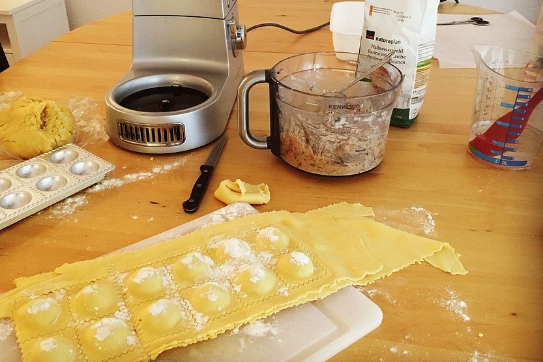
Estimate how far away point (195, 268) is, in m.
0.56
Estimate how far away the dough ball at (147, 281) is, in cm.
54.4
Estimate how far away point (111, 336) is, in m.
0.48
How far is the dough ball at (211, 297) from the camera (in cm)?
52.3
